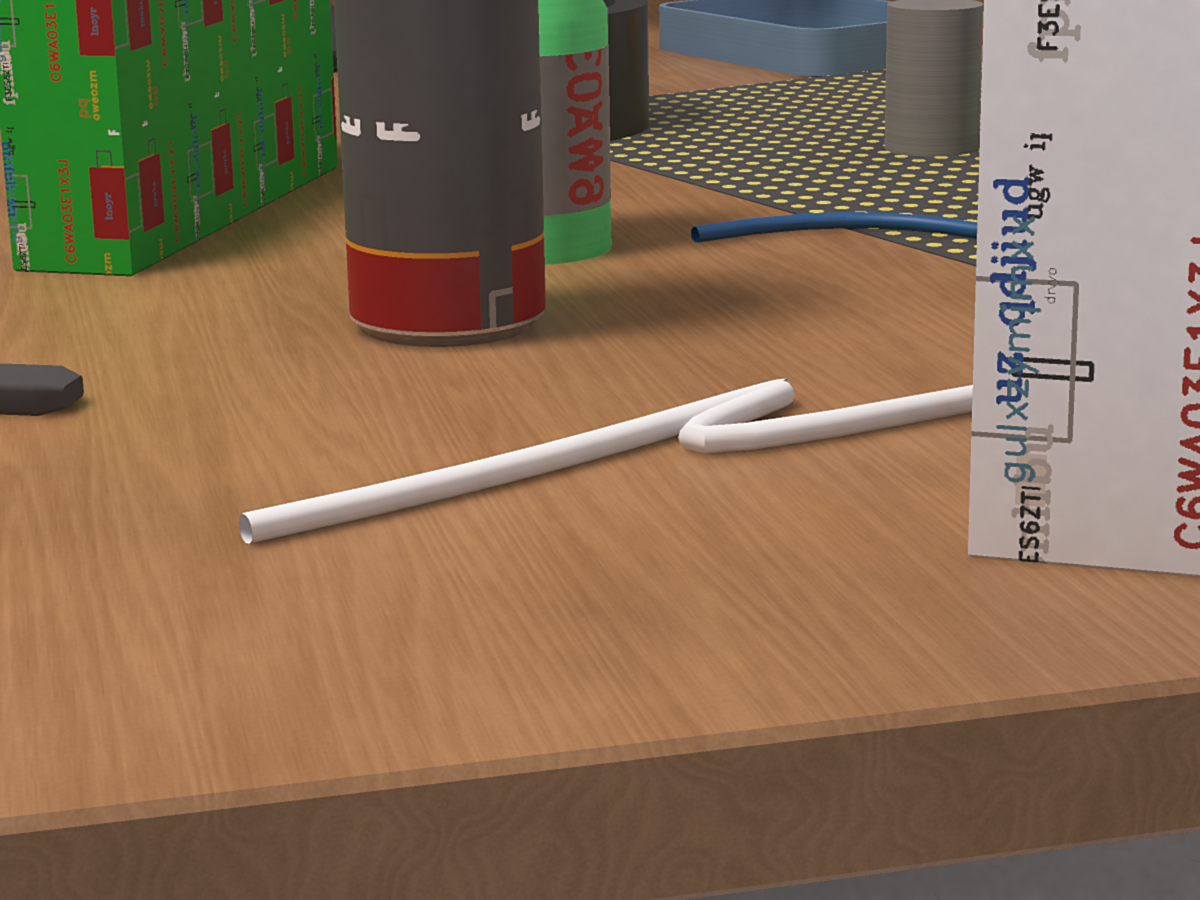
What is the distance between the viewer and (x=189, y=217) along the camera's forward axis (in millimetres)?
761

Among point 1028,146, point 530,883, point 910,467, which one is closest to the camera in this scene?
point 530,883

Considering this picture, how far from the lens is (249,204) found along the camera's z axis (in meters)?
0.81

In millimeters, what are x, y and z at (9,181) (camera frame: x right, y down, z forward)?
(-176, -80, 725)

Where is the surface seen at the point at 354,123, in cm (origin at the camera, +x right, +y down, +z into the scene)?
(-6.3, -8.4, 63.0)

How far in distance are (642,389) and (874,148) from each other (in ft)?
1.09

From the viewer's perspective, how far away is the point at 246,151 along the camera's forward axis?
0.80 m

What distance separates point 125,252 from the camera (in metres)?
0.72

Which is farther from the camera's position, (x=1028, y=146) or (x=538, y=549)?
(x=538, y=549)

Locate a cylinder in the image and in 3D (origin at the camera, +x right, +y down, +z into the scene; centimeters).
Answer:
(933, 77), at (12.0, -13.4, 87.6)

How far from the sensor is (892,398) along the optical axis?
58.7 centimetres

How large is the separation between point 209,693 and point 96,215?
331mm

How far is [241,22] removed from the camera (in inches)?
31.17

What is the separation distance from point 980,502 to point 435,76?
0.689ft

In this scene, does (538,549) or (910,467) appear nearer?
(538,549)

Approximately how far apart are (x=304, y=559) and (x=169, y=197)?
0.29 metres

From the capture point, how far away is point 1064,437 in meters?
0.47

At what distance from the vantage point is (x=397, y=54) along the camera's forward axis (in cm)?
61.5
